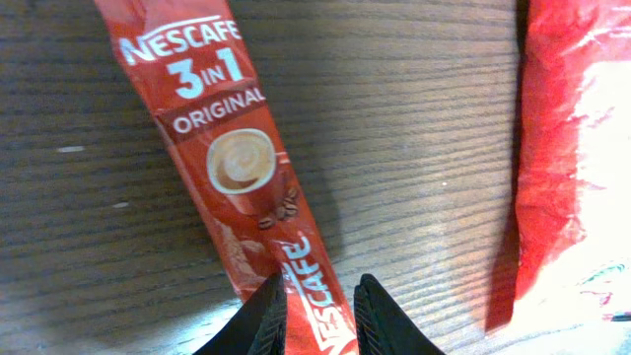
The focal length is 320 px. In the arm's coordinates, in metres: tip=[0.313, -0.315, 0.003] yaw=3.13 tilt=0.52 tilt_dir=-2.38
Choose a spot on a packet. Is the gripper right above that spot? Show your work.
Packet: at (180, 52)
Spot straight below the gripper: (315, 291)
Error right in the image ~ -0.035 m
Error up in the image ~ 0.064 m
Image right, in the arm's axes = (cos(yaw), sin(yaw)) = (cos(3.13), sin(3.13)) = (-1.000, 0.012)
Image up, in the arm's axes = (-sin(yaw), cos(yaw)) = (-0.012, -1.000)
Move = error right * image right + error up * image up = -0.035 * (-1.000, 0.012) + 0.064 * (-0.012, -1.000) = (0.034, -0.064) m
Goal = tip + move = (0.313, -0.315) + (0.034, -0.064) = (0.347, -0.379) m
Distance to move = sqrt(0.034**2 + (-0.064)**2) = 0.072 m
Lined up (within 0.02 m)? 0.072 >= 0.02, so no
